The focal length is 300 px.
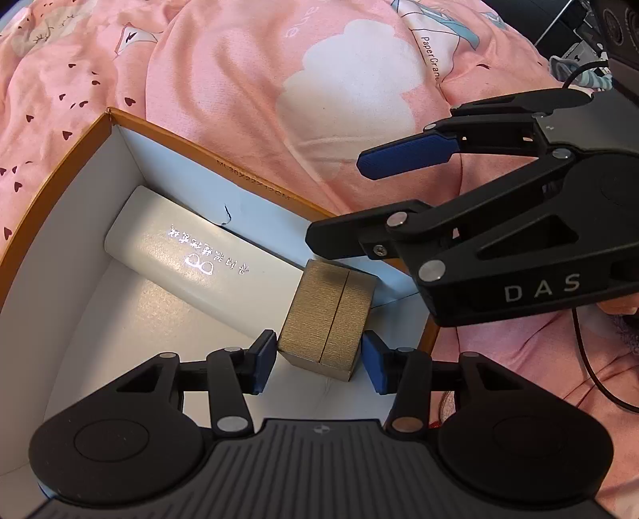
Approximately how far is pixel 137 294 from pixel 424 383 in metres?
0.232

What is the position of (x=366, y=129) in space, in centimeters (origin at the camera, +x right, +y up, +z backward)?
(3.4, 10.5, -21.0)

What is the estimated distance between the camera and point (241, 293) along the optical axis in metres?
0.211

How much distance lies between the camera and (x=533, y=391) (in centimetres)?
6.1

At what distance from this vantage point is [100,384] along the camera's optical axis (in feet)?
0.623

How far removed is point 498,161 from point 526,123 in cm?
12.0

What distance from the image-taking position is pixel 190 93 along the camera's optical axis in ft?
0.767

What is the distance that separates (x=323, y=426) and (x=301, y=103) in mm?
227

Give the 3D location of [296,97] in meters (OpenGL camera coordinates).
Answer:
(-0.021, 0.136, -0.212)

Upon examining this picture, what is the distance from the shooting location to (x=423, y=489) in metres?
0.041

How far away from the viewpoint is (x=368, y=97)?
0.202 metres

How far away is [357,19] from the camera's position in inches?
7.75

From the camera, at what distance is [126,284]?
216 mm

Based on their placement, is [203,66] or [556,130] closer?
[556,130]

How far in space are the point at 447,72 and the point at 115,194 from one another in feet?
0.981

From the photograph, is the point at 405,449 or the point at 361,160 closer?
the point at 405,449

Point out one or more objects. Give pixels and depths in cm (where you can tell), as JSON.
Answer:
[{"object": "orange-edged carton", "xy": [60, 191]}, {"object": "small gold-brown box", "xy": [328, 319], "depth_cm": 15.0}, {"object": "pale grey case", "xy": [191, 255], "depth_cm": 20.8}]

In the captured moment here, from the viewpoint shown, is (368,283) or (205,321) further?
(205,321)
